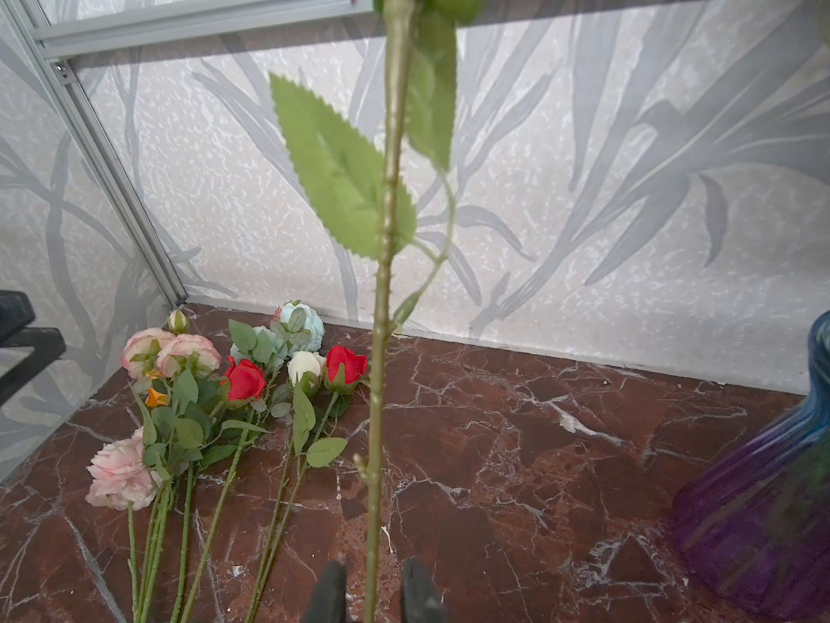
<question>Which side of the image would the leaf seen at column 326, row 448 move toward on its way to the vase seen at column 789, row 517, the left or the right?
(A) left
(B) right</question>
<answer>B</answer>
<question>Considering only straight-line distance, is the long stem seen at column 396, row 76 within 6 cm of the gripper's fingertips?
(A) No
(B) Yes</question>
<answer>A</answer>
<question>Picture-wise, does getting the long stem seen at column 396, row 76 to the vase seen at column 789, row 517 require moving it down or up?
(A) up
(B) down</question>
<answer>B</answer>
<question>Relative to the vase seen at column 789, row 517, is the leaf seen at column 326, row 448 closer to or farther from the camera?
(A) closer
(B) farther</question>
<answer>B</answer>
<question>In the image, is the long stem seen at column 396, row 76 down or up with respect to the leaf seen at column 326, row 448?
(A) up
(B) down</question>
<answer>A</answer>
